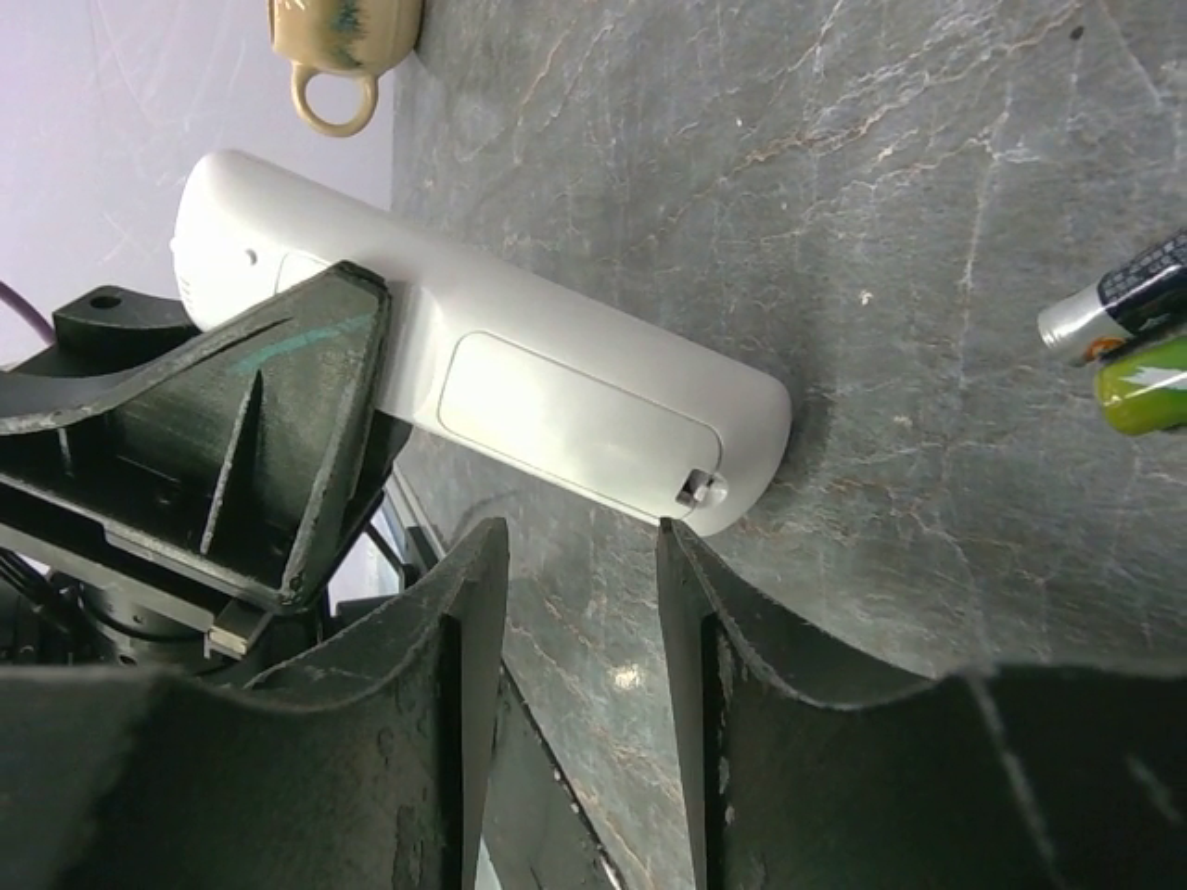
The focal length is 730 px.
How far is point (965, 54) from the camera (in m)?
0.12
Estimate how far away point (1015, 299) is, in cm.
11.6
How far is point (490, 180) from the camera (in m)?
0.35
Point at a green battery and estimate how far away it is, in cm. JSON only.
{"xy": [1139, 388], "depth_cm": 9.2}
